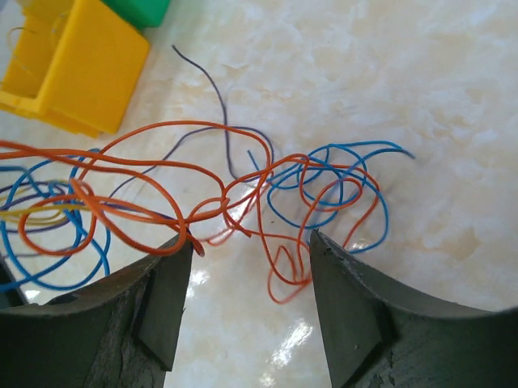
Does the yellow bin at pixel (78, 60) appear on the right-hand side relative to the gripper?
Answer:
No
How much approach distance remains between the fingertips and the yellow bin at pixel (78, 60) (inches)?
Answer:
Roughly 6.9 in.
